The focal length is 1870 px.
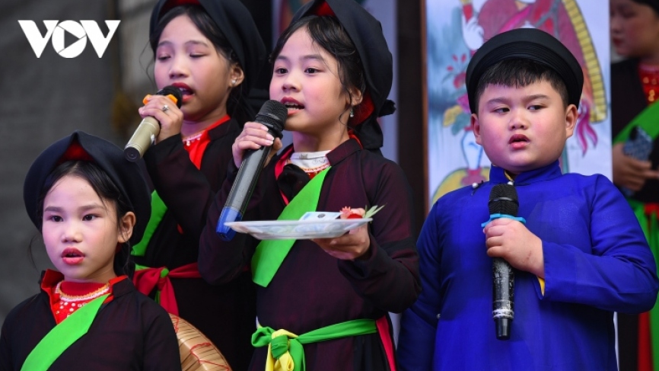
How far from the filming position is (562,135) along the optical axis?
4.81m

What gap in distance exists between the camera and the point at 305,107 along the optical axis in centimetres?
491

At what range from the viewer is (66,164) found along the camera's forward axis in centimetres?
507

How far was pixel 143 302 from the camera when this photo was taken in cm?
486

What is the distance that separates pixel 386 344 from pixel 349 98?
75 centimetres

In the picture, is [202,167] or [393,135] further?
[393,135]

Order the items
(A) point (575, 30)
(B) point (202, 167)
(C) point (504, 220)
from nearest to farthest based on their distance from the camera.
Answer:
(C) point (504, 220) < (B) point (202, 167) < (A) point (575, 30)

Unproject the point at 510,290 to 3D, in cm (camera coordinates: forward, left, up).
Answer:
(437, -42, -25)

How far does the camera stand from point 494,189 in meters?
4.57

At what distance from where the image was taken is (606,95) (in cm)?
704

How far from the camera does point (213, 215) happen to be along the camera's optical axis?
477 centimetres

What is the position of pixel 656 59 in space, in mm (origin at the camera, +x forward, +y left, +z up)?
(6926, -1214, 466)

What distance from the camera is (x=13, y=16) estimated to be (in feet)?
24.3

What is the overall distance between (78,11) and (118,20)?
164 mm

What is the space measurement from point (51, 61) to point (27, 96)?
171 mm

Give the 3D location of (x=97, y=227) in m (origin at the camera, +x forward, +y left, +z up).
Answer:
(4.89, 0.61, -0.11)

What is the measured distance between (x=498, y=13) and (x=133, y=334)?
2933mm

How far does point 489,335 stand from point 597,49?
8.84 feet

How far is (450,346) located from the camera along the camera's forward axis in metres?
4.73

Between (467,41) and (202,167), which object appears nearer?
(202,167)

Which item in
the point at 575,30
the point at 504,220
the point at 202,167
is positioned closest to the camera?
the point at 504,220

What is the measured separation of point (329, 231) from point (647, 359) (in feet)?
10.9

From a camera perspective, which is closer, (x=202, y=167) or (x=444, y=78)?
(x=202, y=167)
